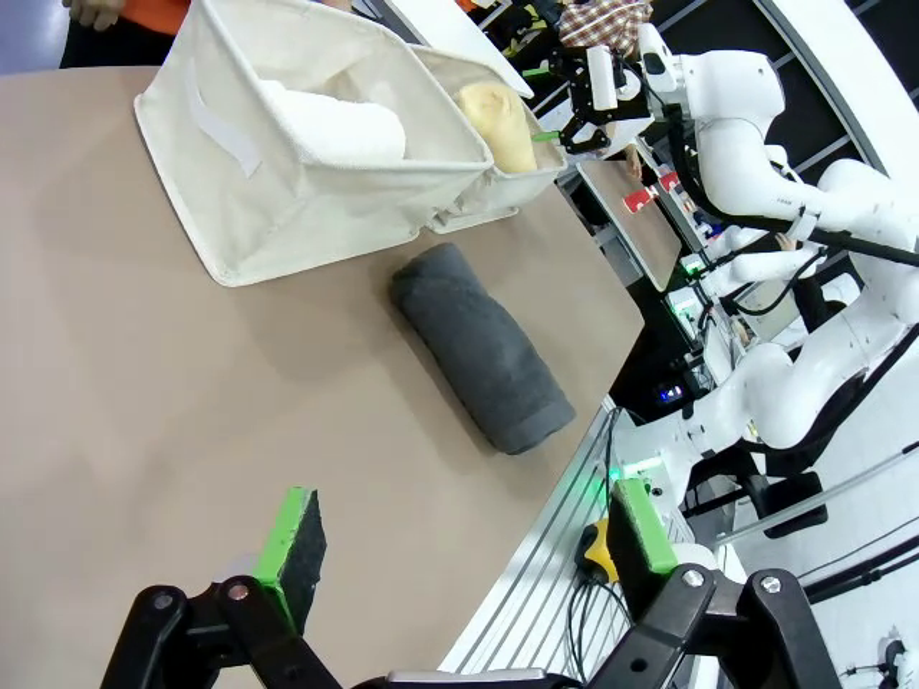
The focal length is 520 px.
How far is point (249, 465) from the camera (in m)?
0.32
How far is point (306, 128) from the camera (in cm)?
41.0
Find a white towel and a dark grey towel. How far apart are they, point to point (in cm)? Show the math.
White towel: at (339, 132), depth ~ 44.2 cm
Dark grey towel: at (506, 386), depth ~ 46.6 cm
Offset in the image plane ~ 27.8 cm
Depth offset = 46.6 - 44.2 = 2.4 cm
Straight-line distance = sqrt(offset in the image plane**2 + depth offset**2) = sqrt(27.8**2 + 2.4**2) = 27.9 cm
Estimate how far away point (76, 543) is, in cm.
21.5
